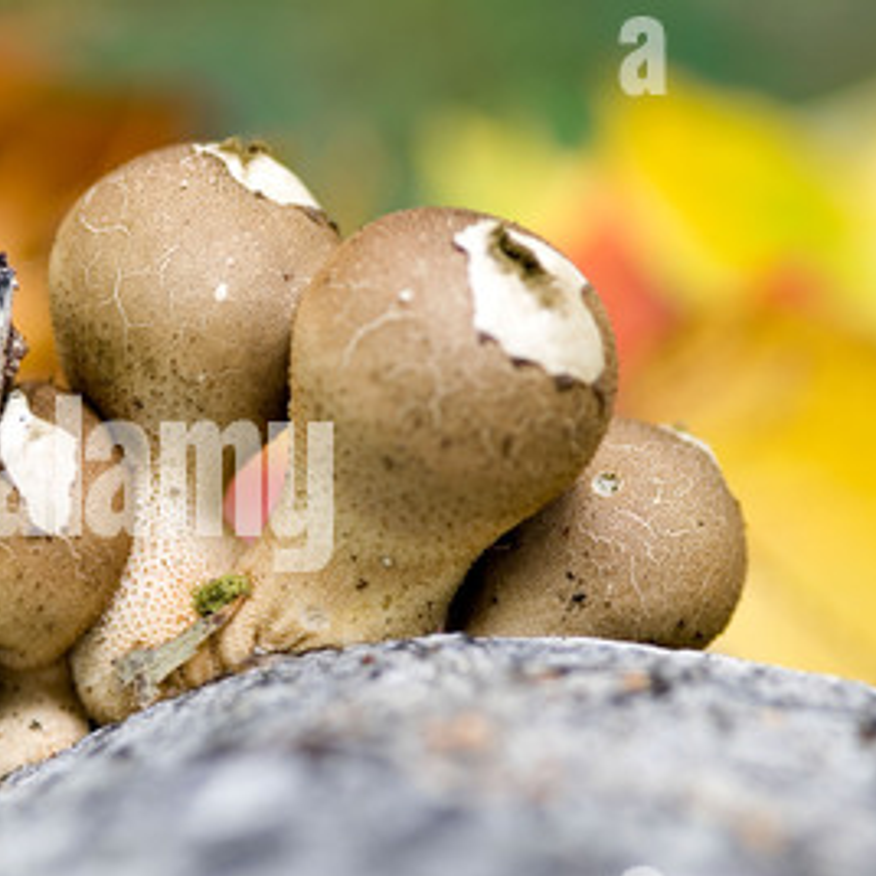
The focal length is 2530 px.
Relative to the camera, the mushroom cap at pixel x=452, y=374 sits at a depth of twenty-one centimetres.
The span of the puffball mushroom at pixel x=174, y=357 along its longest direction is five centimetres.
Measured from the camera, the puffball mushroom at pixel x=174, y=357 is twenty-three centimetres away.
The segment joining the cluster of puffball mushrooms at pixel x=174, y=583 and the mushroom cap at pixel x=452, y=374 has a length of four centimetres.
The estimated width of the mushroom cap at pixel x=452, y=374 is three centimetres.
